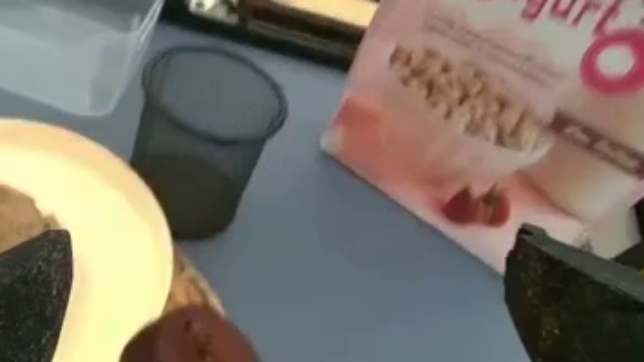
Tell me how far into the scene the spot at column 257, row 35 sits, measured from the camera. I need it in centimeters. ~56.3cm
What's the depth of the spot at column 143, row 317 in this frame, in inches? ~11.7in
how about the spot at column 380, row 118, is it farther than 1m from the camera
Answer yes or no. No
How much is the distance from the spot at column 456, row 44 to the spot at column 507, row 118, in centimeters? ~6.1cm
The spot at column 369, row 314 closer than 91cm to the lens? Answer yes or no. Yes
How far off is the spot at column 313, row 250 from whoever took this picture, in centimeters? ~41.7cm
